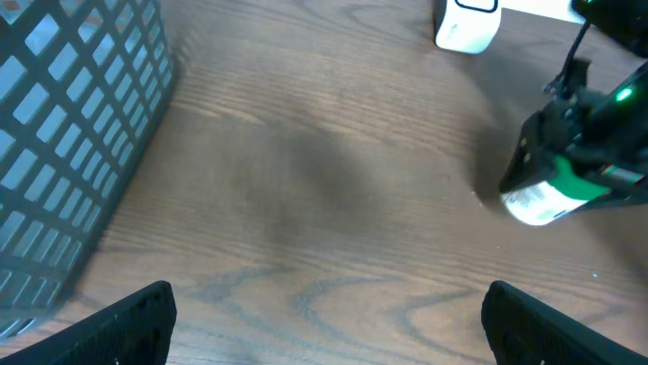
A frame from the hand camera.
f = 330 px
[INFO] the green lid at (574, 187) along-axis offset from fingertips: 7.4 inches.
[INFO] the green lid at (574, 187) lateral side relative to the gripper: Right.
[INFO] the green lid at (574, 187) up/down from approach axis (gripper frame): Down: 2.3 inches.
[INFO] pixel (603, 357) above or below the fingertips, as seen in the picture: Below.
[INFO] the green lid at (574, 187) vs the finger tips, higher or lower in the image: Higher.
